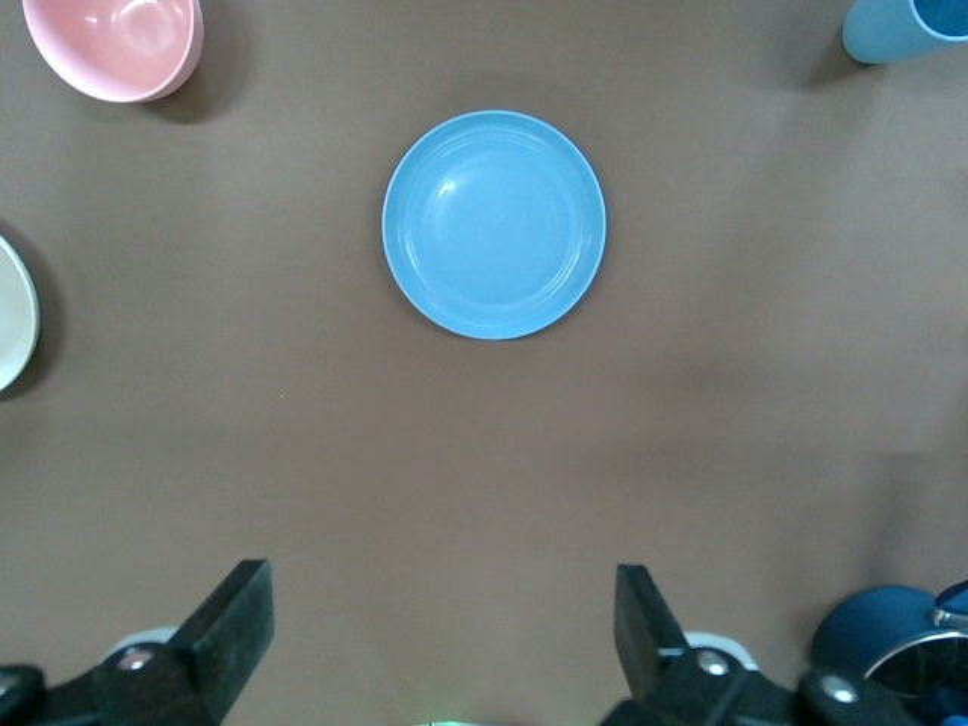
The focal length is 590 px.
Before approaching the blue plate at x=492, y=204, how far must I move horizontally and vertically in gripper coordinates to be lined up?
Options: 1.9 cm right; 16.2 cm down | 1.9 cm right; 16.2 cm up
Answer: 1.9 cm right; 16.2 cm up
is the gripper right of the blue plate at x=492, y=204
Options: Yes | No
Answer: No
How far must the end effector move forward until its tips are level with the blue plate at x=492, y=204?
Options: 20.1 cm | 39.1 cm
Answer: 39.1 cm
